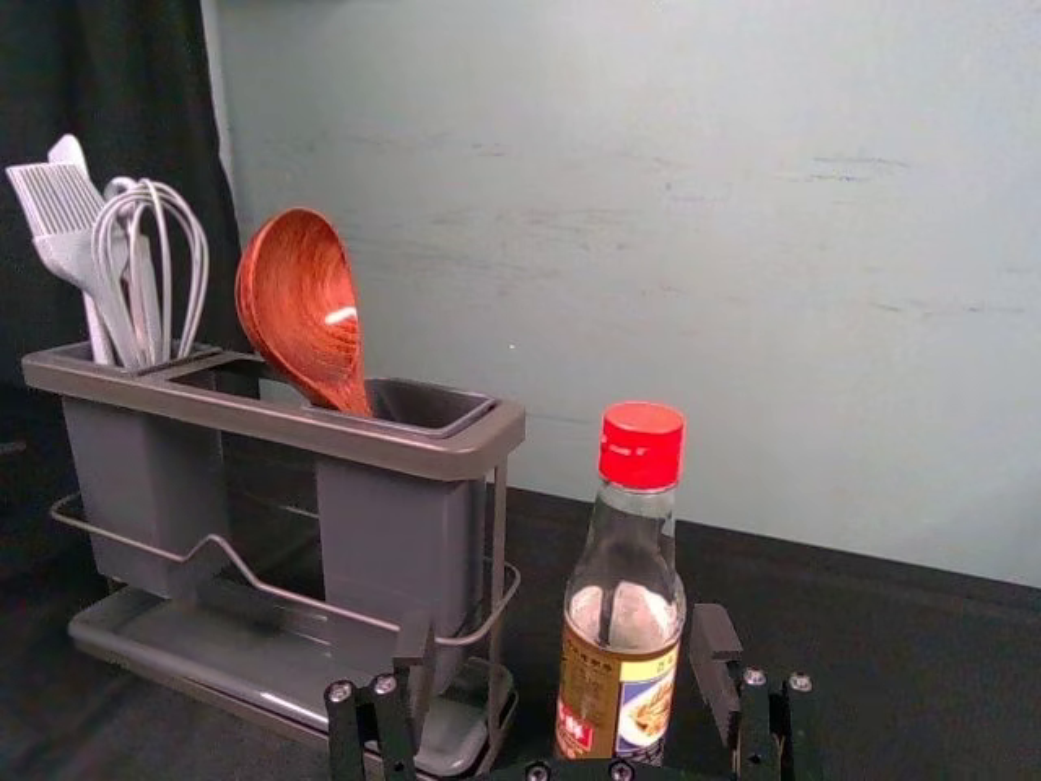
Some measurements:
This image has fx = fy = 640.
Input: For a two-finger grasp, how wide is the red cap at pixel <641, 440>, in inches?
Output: about 1.1 in
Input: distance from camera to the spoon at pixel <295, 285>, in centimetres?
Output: about 24.6 cm
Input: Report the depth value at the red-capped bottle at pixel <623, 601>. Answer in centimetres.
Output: about 22.1 cm
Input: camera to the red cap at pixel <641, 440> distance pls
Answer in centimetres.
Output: about 20.8 cm
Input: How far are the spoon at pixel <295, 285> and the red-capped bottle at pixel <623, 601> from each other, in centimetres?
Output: about 16.9 cm
